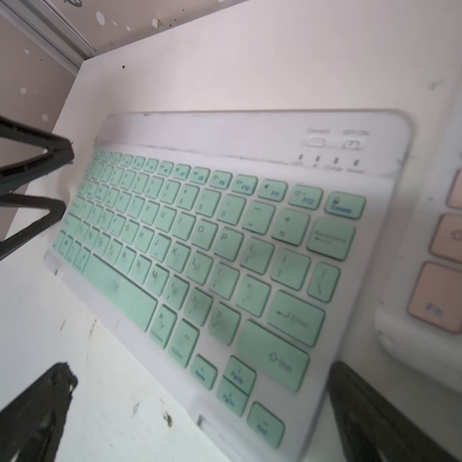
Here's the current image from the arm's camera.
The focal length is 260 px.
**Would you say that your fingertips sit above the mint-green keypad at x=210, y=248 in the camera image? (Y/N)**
N

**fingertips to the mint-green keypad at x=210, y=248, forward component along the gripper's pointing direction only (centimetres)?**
6.3 cm

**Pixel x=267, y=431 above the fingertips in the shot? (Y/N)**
N

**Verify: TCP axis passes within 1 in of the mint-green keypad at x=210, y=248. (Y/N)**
Y

